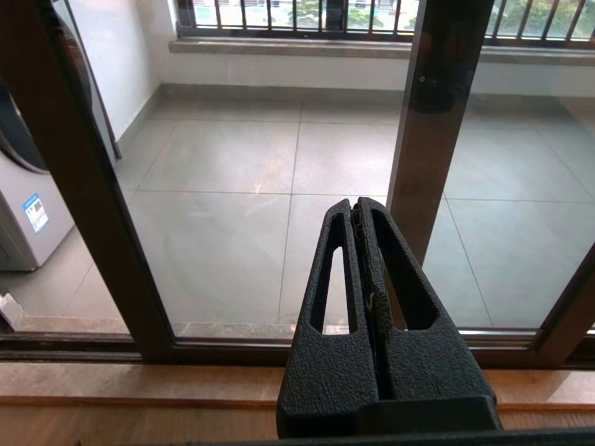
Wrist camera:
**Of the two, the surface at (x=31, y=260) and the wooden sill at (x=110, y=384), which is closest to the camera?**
wooden sill at (x=110, y=384)

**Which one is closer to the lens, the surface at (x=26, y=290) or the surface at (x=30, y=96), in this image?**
surface at (x=30, y=96)

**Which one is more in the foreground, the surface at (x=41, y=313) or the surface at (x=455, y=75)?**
surface at (x=455, y=75)

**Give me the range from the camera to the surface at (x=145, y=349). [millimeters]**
926

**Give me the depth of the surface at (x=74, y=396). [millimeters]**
912

